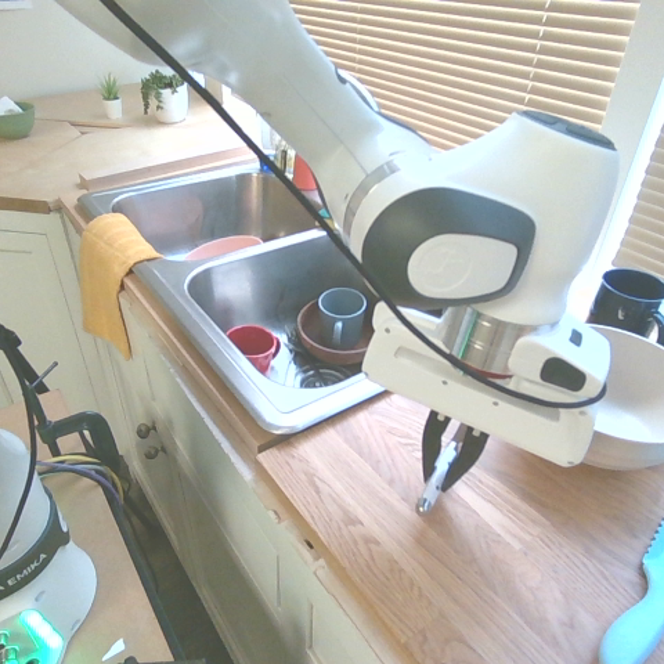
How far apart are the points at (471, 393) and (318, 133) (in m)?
0.243
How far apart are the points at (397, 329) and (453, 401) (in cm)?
7.8
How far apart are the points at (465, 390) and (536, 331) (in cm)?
9.1
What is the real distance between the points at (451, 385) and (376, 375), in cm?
7.0
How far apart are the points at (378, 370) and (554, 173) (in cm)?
22.9
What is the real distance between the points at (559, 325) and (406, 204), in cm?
16.5
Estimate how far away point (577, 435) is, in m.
0.421
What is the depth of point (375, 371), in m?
0.503
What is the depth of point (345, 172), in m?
0.397
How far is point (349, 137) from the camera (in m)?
0.411
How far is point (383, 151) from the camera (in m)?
0.378
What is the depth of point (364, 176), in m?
0.367
